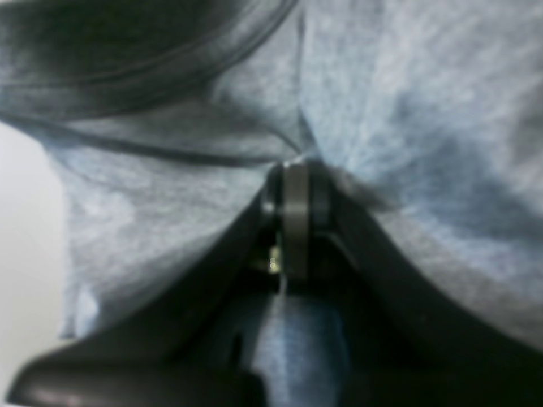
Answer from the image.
Operator: Less than 300 millimetres between the lens and point (11, 312)? Write 1 for yes and 0 for no.
Robot: 1
Operator: How far apart, point to point, are point (37, 306) and point (11, 312) (mm)?
Robot: Taking depth into account, point (37, 306) and point (11, 312) are 20 millimetres apart.
Operator: Find the depth of point (37, 306). I need it in mm.
Robot: Point (37, 306) has a depth from the camera of 179 millimetres.
Operator: I want to know how far point (42, 291) is from the camera. I need it in mm.
Robot: The depth of point (42, 291) is 176 millimetres.
Operator: Give me the range from the camera to point (38, 207). I need it in mm.
Robot: The photo places point (38, 207) at a depth of 163 millimetres.
